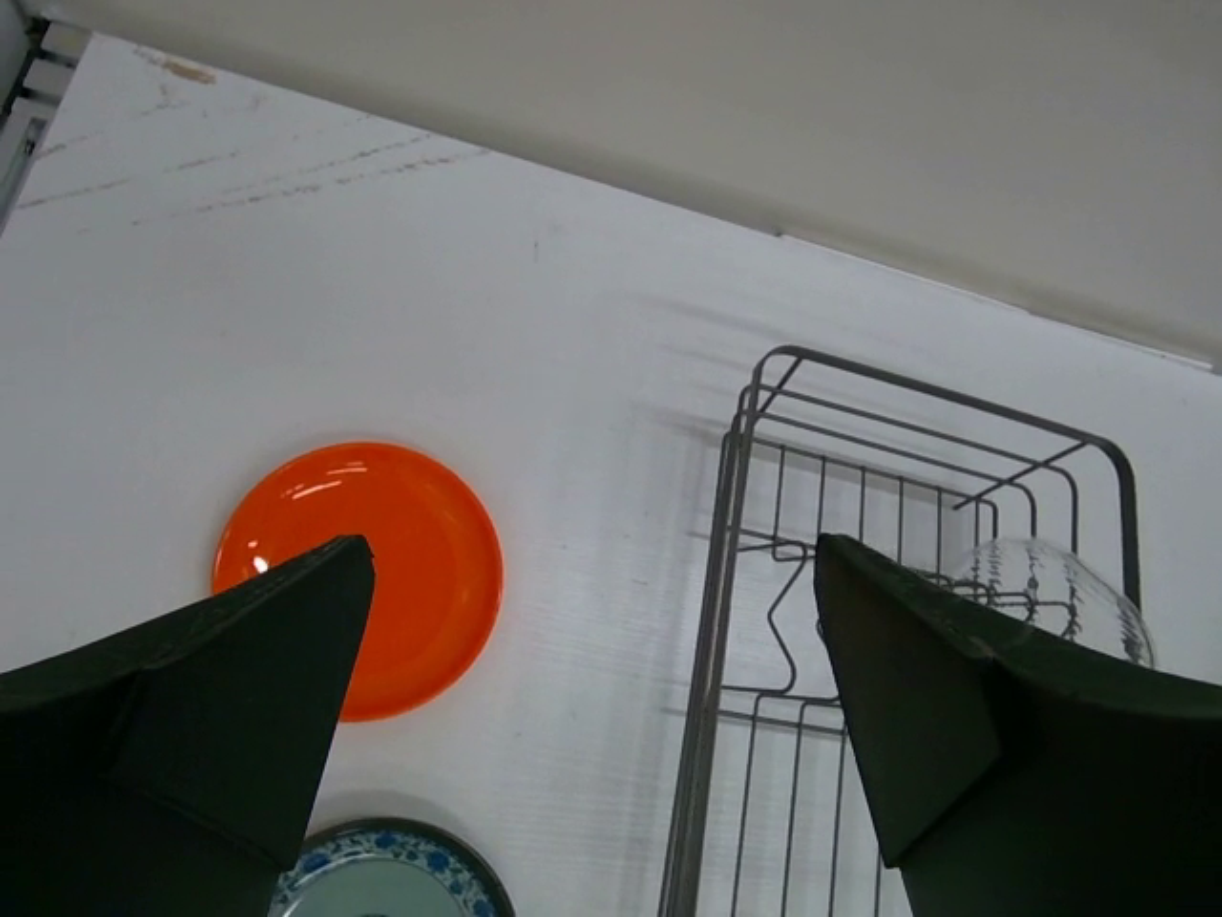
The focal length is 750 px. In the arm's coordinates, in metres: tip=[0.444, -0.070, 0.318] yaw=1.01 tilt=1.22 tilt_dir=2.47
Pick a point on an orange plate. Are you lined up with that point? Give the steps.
Orange plate: pixel (430, 533)
Spot straight below the gripper: (461, 653)
Error right in the picture ≈ -0.022 m
Error up in the picture ≈ 0.067 m
Picture right, in the arm's axes = (cos(yaw), sin(yaw)) = (cos(1.01), sin(1.01)) = (0.532, 0.847)
Picture up, in the arm's axes = (-sin(yaw), cos(yaw)) = (-0.847, 0.532)
Move = error right · picture right + error up · picture up = -0.022 · (0.532, 0.847) + 0.067 · (-0.847, 0.532) = (-0.068, 0.017) m
New position = tip + move = (0.444, -0.070) + (-0.068, 0.017) = (0.376, -0.053) m
Length of the move = √((-0.068)² + 0.017²) = 0.070 m
Lined up (within 0.02 m)? 0.070 ≥ 0.02, so no
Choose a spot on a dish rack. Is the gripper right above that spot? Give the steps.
Dish rack: pixel (902, 463)
Spot straight below the gripper: (461, 653)
Error right in the picture ≈ 0.304 m
Error up in the picture ≈ 0.136 m
Picture right, in the arm's axes = (cos(yaw), sin(yaw)) = (cos(1.01), sin(1.01)) = (0.532, 0.847)
Picture up, in the arm's axes = (-sin(yaw), cos(yaw)) = (-0.847, 0.532)
Move = error right · picture right + error up · picture up = 0.304 · (0.532, 0.847) + 0.136 · (-0.847, 0.532) = (0.047, 0.330) m
New position = tip + move = (0.444, -0.070) + (0.047, 0.330) = (0.491, 0.260) m
Length of the move = √(0.047² + 0.330²) = 0.333 m
Lined up (within 0.02 m)? 0.333 ≥ 0.02, so no
